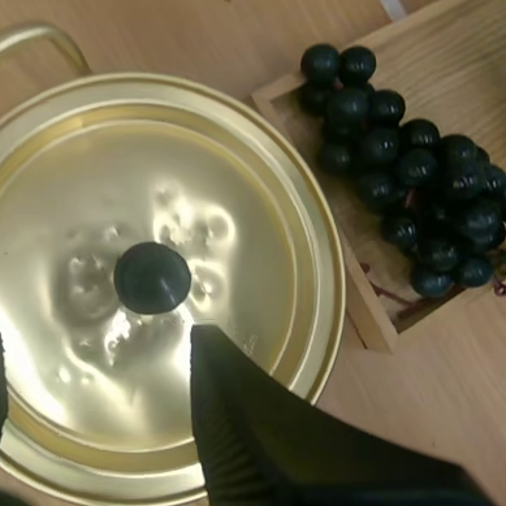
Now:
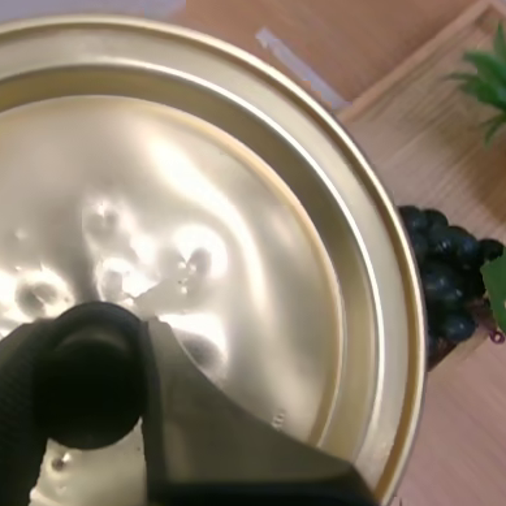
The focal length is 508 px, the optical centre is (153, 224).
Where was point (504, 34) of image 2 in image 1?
out of view
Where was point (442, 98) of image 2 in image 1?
[502, 32]
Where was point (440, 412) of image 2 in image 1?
[420, 354]
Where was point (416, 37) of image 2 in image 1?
out of view
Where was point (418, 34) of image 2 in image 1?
out of view
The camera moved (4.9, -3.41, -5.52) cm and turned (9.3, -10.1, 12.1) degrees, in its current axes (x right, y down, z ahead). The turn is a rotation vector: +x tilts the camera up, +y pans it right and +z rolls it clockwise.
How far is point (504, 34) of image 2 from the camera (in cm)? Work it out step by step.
Same point in image 1: out of view, so can't triangulate
Depth: about 36.2 cm
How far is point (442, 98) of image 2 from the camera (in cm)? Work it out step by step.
Same point in image 1: (502, 32)
Lens distortion: too large to triangulate
Depth: about 35.6 cm
